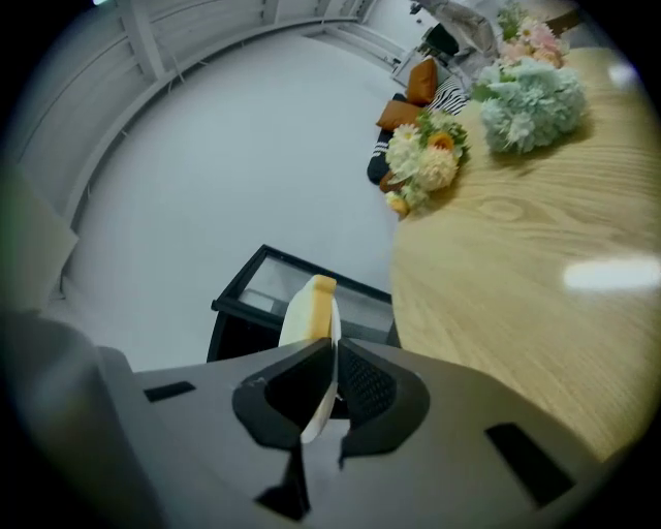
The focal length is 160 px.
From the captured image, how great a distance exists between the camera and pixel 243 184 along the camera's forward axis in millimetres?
768

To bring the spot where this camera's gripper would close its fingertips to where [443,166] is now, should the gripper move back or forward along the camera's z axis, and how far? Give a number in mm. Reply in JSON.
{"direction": "forward", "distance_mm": 56}

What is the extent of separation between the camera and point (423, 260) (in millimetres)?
204

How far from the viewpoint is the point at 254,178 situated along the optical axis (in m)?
0.790

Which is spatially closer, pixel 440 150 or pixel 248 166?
pixel 440 150

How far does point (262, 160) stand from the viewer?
2.652 ft

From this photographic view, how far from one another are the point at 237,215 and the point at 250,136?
56.9cm

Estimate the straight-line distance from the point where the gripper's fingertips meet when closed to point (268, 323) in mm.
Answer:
387

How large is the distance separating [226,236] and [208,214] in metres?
0.175

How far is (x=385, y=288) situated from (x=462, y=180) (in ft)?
2.963

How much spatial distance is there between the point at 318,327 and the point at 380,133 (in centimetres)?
150.5

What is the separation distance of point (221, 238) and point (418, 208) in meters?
0.892

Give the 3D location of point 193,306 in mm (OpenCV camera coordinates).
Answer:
(-760, 238, 650)

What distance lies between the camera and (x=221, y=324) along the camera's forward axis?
0.417 meters

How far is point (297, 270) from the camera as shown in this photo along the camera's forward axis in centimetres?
71.2

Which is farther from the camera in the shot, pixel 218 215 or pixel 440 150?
pixel 218 215

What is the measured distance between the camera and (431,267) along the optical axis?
18.8 cm

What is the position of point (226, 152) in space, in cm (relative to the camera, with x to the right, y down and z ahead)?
(-67.8, -68.5, 73.6)

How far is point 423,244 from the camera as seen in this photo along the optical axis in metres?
0.214

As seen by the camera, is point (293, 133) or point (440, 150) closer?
point (440, 150)

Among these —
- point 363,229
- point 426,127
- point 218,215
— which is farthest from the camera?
point 363,229

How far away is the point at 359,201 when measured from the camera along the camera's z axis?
3.263ft

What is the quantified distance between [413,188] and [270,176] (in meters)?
0.882

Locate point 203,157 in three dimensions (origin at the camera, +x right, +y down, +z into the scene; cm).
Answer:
(-81.9, -65.2, 68.9)

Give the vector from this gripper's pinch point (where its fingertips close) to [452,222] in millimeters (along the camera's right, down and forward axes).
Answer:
(164, -106, 70)

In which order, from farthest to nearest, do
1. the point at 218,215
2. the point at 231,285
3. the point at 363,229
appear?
1. the point at 363,229
2. the point at 218,215
3. the point at 231,285

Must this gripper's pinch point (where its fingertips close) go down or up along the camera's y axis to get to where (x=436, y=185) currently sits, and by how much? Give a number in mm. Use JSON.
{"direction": "up", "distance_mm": 163}
